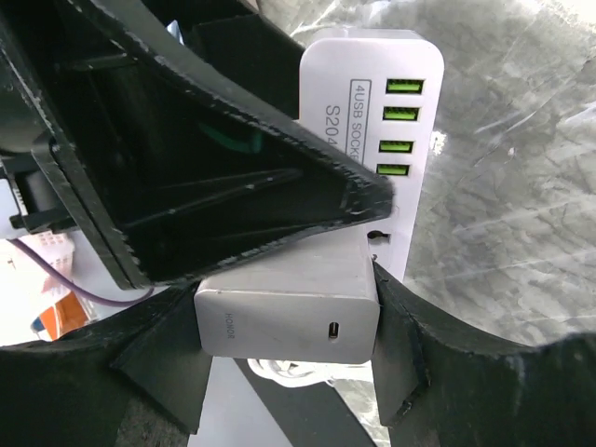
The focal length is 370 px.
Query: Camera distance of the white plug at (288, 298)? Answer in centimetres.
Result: The range from the camera to the white plug at (288, 298) is 10.7cm.
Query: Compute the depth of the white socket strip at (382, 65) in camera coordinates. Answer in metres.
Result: From the lens, the white socket strip at (382, 65) is about 0.123m away.
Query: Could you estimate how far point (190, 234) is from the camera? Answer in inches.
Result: The range from the camera to point (190, 234) is 4.5in.
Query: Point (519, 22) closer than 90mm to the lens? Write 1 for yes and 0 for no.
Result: 0
